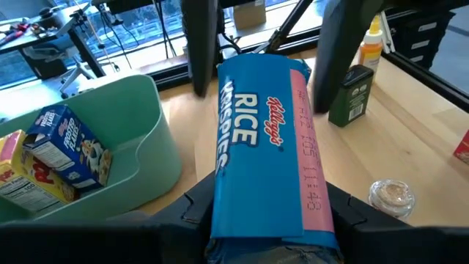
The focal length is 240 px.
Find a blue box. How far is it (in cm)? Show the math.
Pixel: (61, 141)
Edge pixels: (36, 118), (107, 177)
Size in pixels = sqrt((107 - 36)**2 + (177 - 118)**2) = 92 px
Actual size ~ 13.1 cm
Distance = focal length * actual size / size in pixels = 240 * 13.1 / 92 = 34.2 cm
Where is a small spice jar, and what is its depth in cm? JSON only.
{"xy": [391, 198], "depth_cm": 22.9}
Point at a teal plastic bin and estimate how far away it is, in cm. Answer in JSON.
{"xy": [118, 108], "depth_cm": 40.9}
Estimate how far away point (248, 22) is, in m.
2.838
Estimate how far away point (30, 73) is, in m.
2.948
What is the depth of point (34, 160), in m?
0.323
